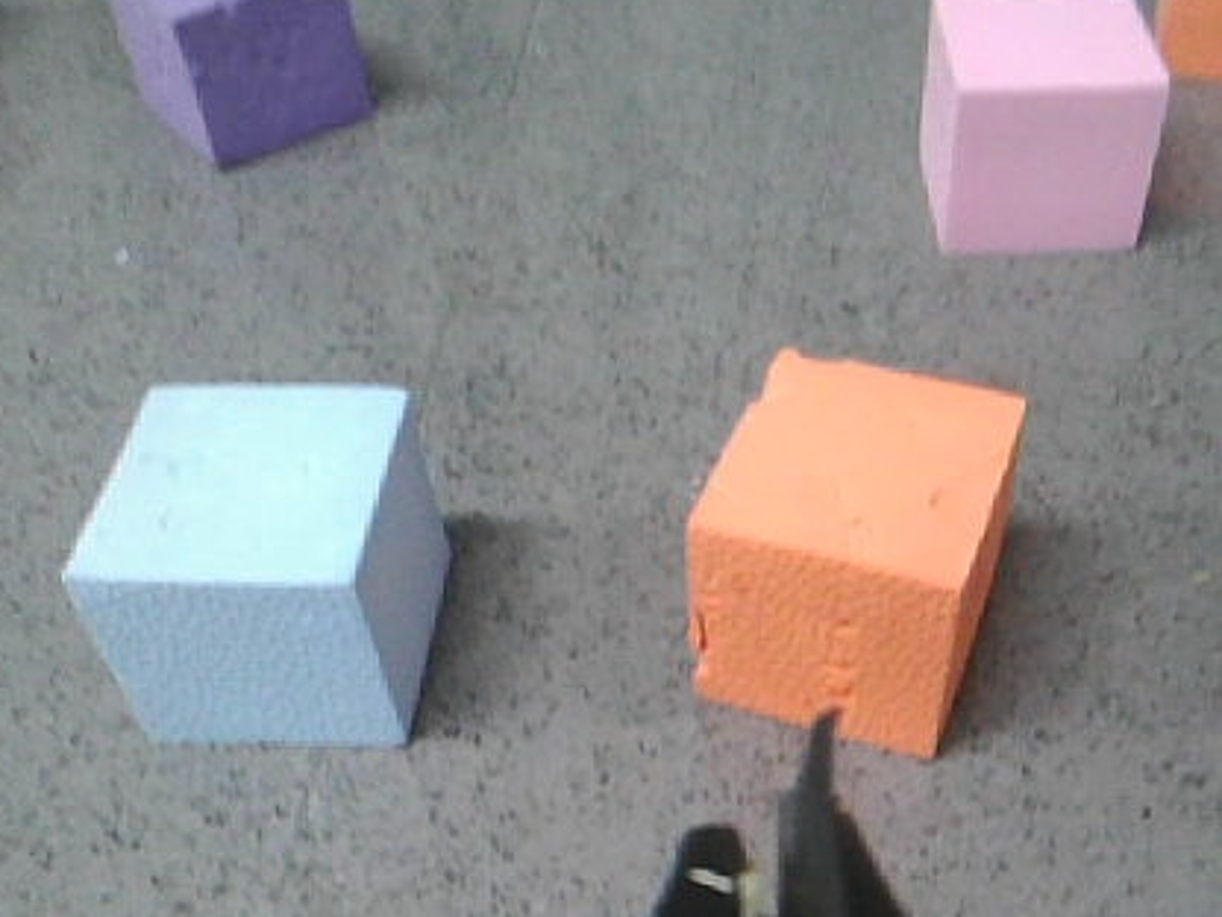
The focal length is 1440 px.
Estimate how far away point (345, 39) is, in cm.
49.5
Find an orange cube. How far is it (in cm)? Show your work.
Pixel: (850, 518)
Opposite edges: (793, 722), (890, 370)
Span in pixels = sqrt((890 - 793)**2 + (722 - 370)**2) = 365 px
Real span ~ 8.3 cm
Distance = focal length * real span / span in pixels = 1440 * 8.3 / 365 = 32.7 cm
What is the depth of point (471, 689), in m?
0.345
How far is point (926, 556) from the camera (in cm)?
29.2
